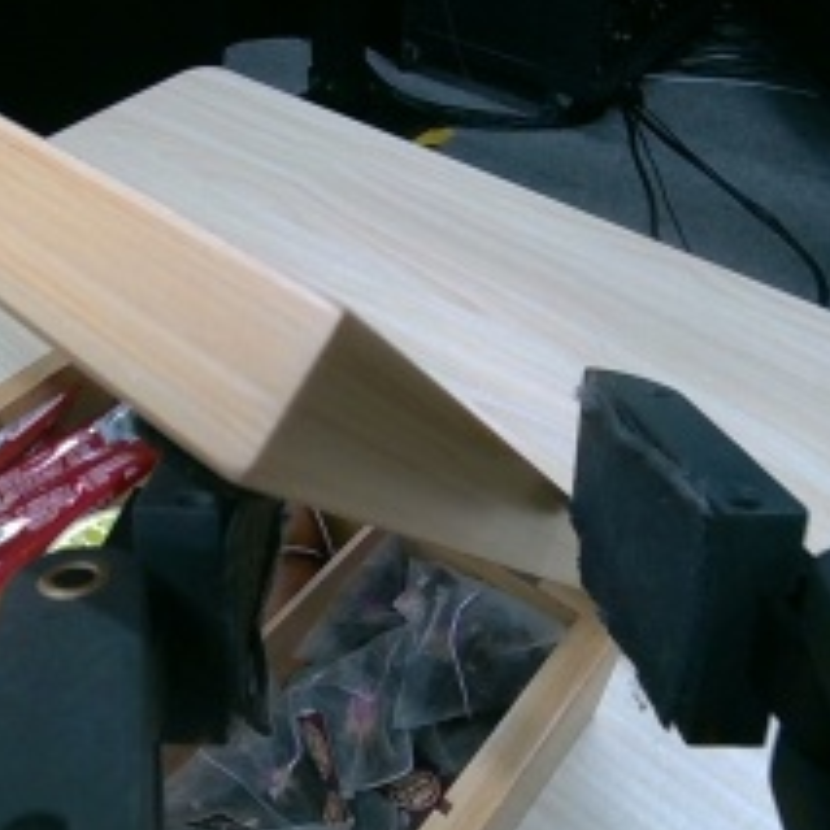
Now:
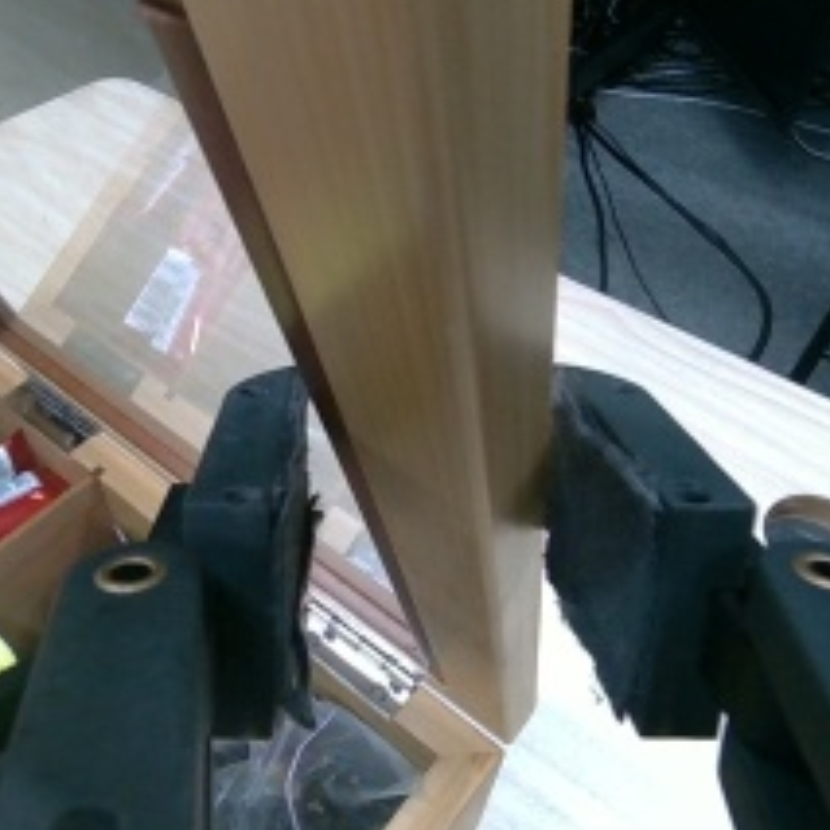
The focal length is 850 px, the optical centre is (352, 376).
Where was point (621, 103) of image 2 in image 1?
[669, 87]
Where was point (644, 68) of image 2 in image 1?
[692, 52]
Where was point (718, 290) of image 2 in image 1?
[774, 269]
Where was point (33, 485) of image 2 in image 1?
hidden
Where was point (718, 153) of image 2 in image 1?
[769, 135]
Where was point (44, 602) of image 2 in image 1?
hidden
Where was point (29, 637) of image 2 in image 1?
hidden
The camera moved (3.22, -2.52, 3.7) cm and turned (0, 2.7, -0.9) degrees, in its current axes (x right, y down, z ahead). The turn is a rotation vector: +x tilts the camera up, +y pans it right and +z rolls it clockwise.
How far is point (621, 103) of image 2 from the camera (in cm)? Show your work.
In image 1: (669, 87)
Lens distortion: small
Without the rotation = (669, 87) rotated by (0, -2.7, 0.9) degrees = (629, 96)
Shift in x = 629 - 621 = 8 px, too small to triangulate
Depth ≈ 187.1 cm
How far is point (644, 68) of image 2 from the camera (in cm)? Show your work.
In image 1: (692, 52)
Lens distortion: small
Without the rotation = (692, 52) rotated by (0, -2.7, 0.9) degrees = (651, 63)
Shift in x = 651 - 644 = 7 px, too small to triangulate
Depth ≈ 196.0 cm
